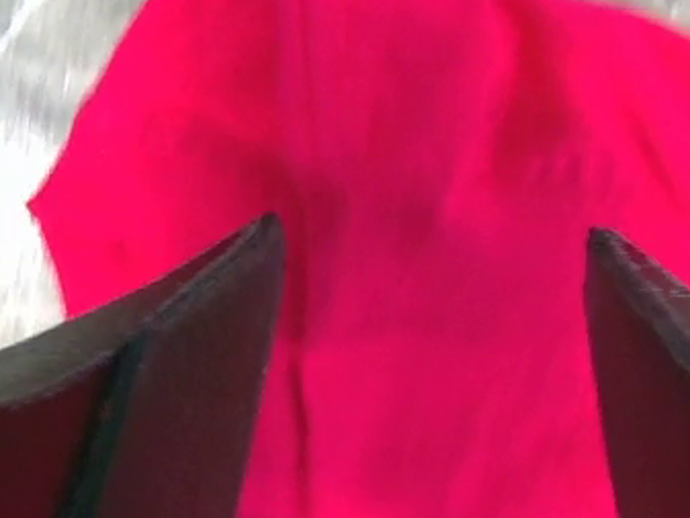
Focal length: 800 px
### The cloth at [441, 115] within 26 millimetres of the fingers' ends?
No

